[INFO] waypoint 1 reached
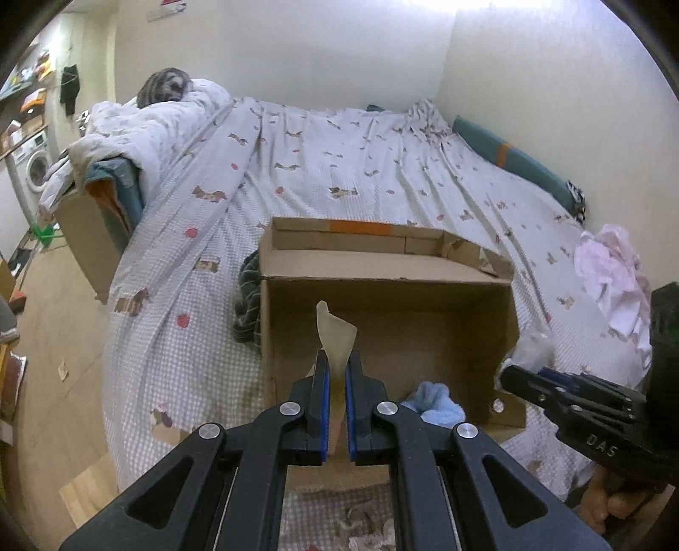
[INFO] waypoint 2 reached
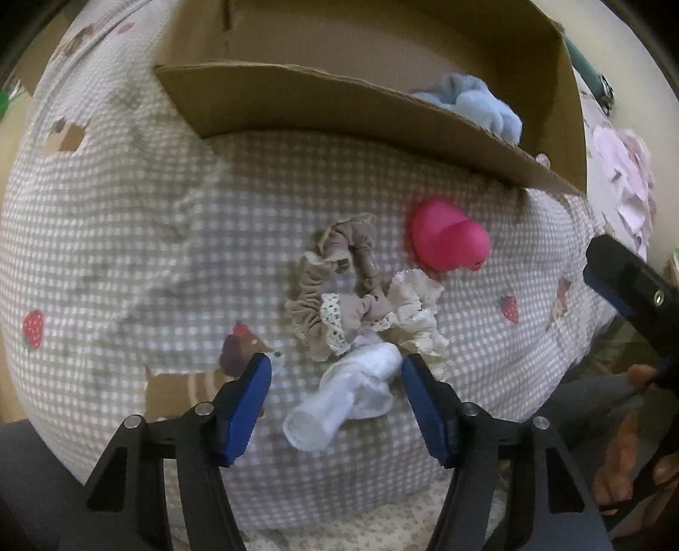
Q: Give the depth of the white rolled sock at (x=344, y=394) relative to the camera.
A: about 103 mm
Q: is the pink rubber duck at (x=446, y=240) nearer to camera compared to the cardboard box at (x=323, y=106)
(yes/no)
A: no
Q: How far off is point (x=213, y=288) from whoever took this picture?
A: about 117 mm
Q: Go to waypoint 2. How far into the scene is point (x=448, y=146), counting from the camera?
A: about 122 mm
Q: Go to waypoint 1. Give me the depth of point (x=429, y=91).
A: about 1332 mm
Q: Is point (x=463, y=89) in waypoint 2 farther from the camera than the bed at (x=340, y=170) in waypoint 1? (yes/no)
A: no
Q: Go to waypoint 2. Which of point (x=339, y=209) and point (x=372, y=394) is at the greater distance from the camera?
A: point (x=339, y=209)
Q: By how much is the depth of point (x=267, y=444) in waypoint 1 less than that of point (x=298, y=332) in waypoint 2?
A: 67 mm
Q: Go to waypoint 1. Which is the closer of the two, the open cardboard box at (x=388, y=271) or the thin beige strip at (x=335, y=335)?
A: the thin beige strip
